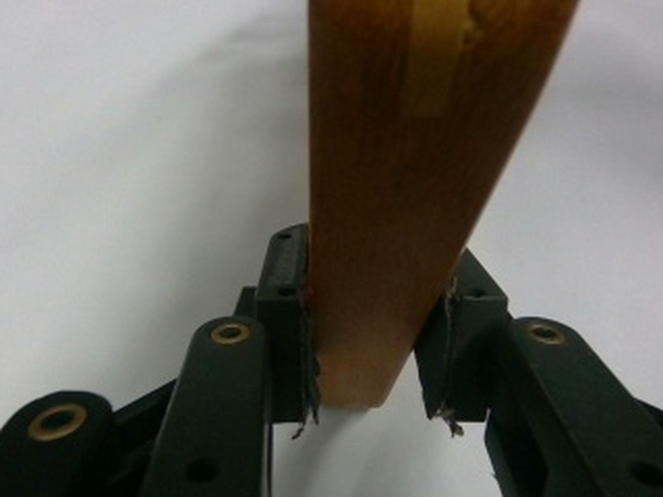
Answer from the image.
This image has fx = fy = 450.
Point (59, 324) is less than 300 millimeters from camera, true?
Yes

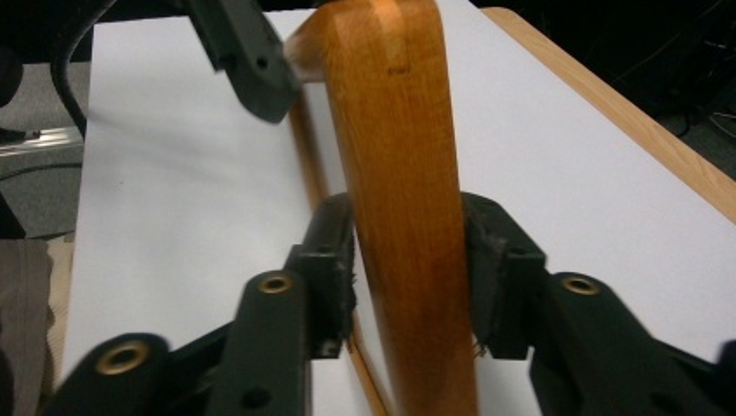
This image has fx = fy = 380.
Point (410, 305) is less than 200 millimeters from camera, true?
Yes

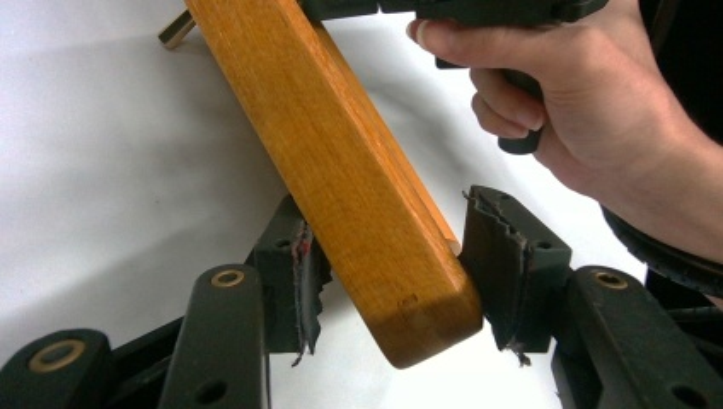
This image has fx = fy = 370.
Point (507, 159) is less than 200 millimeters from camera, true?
No

